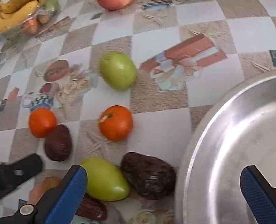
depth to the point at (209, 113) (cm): 16.5
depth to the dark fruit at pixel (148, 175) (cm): 15.8
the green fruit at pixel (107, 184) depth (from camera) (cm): 16.9
